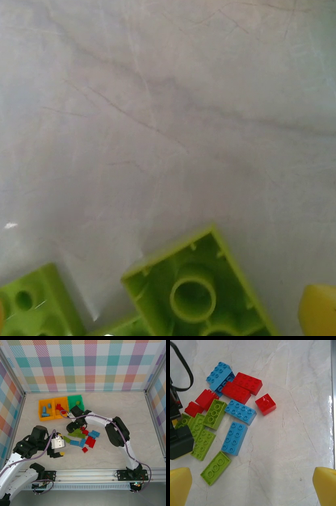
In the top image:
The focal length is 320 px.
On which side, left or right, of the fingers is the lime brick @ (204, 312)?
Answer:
right
